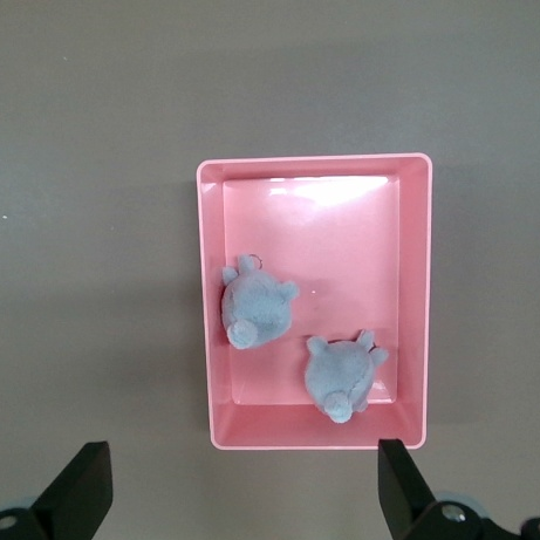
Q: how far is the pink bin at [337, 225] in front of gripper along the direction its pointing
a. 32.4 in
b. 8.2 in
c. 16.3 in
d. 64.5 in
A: c
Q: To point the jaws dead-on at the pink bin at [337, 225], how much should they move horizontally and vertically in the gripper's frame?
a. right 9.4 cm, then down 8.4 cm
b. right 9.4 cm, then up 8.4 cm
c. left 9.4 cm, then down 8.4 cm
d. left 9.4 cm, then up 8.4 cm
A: b
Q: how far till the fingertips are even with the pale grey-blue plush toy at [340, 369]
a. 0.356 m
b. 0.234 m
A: a
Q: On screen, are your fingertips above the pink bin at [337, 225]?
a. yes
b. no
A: b
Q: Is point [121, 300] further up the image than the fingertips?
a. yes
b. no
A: a
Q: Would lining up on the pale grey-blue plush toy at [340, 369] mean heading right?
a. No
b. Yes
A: b
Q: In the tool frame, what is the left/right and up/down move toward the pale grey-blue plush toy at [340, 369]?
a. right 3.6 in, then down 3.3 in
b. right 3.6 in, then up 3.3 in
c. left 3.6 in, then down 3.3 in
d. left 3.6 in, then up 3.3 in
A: a
